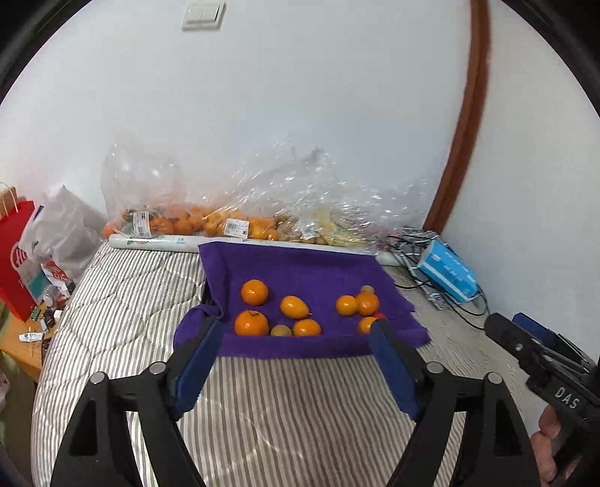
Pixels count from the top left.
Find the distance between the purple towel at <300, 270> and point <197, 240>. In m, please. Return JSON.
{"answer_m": 0.207}
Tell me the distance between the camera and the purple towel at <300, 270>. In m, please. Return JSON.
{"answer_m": 0.442}
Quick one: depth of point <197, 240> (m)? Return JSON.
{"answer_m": 0.416}
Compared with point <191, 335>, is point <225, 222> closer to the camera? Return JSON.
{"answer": false}
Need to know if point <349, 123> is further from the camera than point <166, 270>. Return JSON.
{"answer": true}
